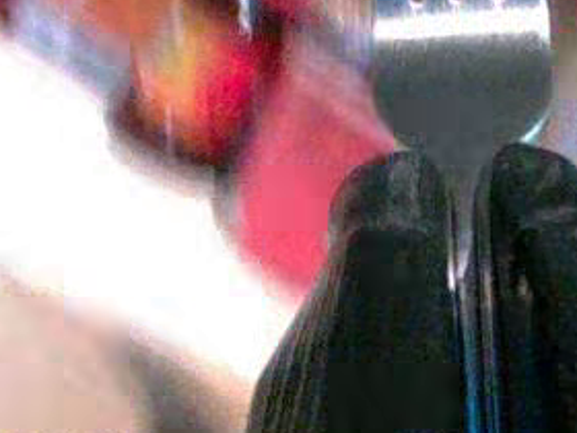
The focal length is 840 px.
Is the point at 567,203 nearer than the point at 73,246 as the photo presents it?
Yes

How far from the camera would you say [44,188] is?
0.30 meters

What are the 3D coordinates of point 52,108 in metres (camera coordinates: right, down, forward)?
(-0.104, -0.049, 0.381)

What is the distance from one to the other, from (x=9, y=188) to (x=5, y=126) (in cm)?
5.5

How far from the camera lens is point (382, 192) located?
0.276 ft

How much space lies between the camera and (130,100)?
388mm

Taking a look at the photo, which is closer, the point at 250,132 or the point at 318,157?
the point at 318,157

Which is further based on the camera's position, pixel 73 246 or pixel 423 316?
pixel 73 246

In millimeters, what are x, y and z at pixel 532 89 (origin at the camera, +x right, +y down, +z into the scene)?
(34, -18, 113)

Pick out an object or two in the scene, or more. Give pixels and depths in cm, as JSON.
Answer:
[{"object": "fork", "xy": [460, 60], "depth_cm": 11.6}]

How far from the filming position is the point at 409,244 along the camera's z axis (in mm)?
74

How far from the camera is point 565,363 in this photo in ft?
0.20

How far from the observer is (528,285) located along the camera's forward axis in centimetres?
7.1

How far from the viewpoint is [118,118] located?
0.39 m

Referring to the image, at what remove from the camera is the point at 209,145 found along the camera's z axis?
0.39 m

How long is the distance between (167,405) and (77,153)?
16.0 centimetres
